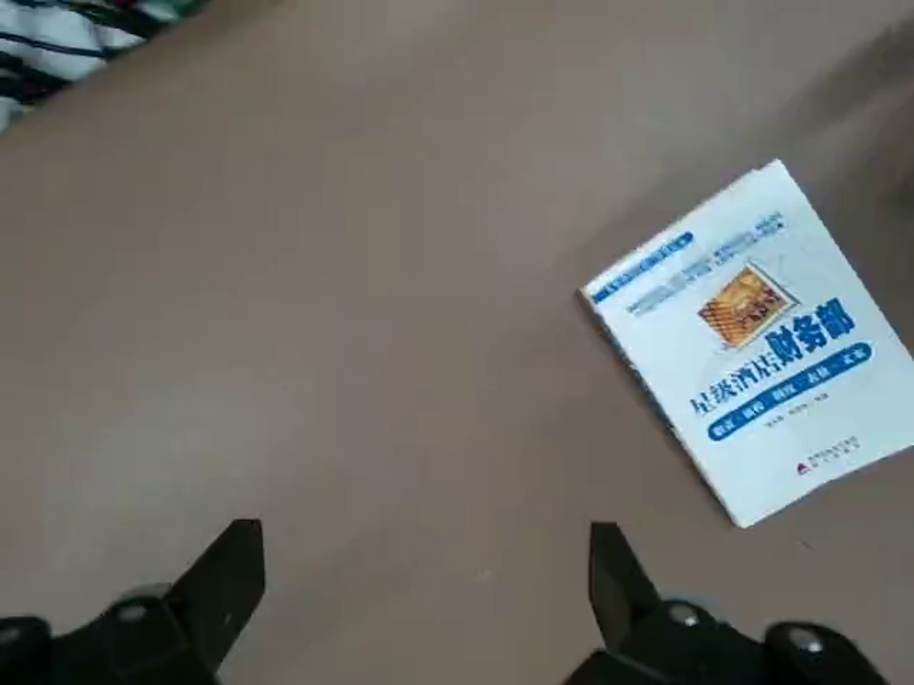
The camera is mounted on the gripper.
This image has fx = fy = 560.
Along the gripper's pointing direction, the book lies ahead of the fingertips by 27.9 centimeters.
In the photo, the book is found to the right of the gripper.
